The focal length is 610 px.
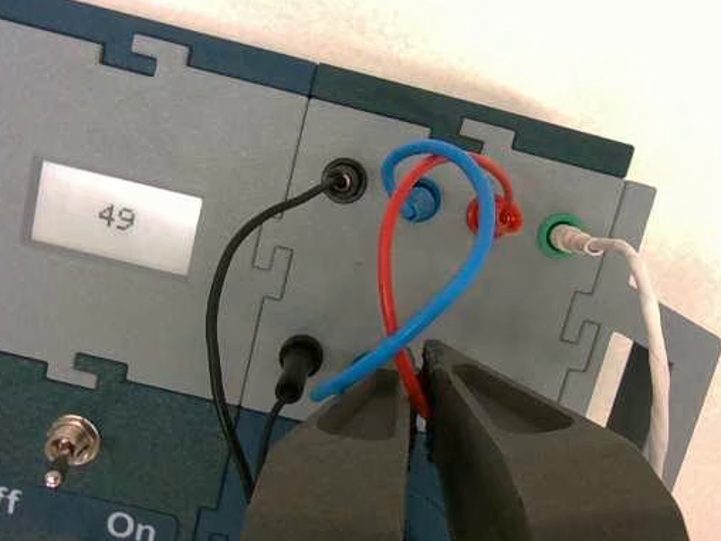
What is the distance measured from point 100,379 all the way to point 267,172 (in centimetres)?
8.5

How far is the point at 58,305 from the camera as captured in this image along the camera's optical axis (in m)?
0.192

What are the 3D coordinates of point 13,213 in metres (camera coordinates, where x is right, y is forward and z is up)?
(-0.105, 0.186, 0.017)

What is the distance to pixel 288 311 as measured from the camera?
191mm

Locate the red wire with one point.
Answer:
(386, 267)

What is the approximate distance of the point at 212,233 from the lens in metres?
0.187

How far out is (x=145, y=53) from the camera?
177 millimetres

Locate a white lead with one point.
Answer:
[650,345]

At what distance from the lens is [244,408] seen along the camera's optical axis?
0.646 feet

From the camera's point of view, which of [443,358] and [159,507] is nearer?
[443,358]

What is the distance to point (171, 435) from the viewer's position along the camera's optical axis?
0.651 feet

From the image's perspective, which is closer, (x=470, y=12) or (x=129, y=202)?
(x=129, y=202)

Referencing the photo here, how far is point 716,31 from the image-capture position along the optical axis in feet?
0.823

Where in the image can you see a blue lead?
(469, 273)

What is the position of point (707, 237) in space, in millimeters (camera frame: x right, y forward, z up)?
(159, 268, 15)

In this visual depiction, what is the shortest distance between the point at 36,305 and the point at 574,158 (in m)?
0.173

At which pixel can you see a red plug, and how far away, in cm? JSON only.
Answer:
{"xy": [511, 217], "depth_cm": 17.7}

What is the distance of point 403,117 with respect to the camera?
0.180m

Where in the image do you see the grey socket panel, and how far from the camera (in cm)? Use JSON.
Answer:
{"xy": [141, 101], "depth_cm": 18.0}

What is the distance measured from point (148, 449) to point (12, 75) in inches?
4.79

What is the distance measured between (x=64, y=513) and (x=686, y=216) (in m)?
0.274

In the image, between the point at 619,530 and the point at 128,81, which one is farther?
the point at 128,81
